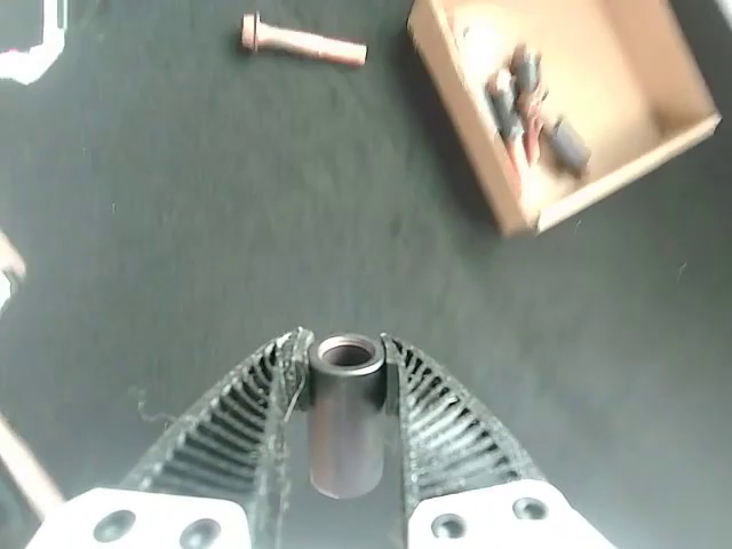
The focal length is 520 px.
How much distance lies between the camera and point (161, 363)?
292 millimetres

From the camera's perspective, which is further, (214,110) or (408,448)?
(214,110)

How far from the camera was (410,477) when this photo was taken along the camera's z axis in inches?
3.48

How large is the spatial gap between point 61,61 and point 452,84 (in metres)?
0.234

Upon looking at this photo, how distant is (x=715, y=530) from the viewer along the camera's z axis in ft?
1.195

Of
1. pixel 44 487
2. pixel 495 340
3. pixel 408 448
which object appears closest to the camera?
pixel 408 448

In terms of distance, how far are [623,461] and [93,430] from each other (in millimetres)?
333

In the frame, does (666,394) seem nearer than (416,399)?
No

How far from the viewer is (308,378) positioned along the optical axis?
0.125 m

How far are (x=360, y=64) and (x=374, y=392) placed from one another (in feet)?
0.899

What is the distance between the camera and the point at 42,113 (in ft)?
0.964

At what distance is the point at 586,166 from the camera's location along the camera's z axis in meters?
0.362

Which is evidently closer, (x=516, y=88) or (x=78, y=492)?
(x=78, y=492)

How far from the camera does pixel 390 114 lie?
0.346 meters

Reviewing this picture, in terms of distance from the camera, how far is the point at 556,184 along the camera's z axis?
1.182 feet

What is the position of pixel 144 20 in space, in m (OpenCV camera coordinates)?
(-0.132, -0.150, 0.317)

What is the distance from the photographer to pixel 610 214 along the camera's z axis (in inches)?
14.93

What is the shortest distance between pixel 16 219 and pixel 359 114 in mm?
208

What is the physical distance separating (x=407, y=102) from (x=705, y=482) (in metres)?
0.339

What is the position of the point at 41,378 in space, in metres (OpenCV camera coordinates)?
(-0.169, 0.058, 0.276)

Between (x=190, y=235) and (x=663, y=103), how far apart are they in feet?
1.099

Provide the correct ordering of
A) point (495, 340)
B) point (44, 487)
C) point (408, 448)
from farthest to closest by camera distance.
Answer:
point (495, 340) > point (44, 487) > point (408, 448)

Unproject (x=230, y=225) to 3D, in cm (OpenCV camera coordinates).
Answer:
(-7.9, -2.5, 31.2)
